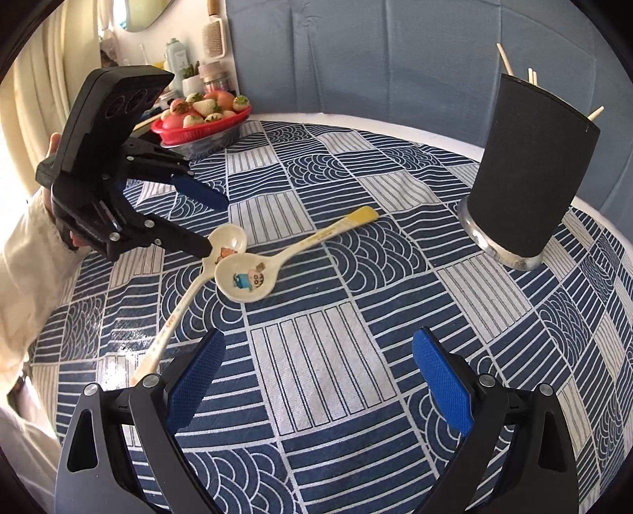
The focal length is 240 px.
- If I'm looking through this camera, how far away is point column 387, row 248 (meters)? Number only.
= 0.197
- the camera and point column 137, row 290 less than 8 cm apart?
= No.
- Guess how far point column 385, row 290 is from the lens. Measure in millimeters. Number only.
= 171
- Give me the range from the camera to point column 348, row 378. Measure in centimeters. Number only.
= 13.1
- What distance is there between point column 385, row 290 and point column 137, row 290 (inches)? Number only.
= 8.4
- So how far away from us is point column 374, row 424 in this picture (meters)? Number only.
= 0.111
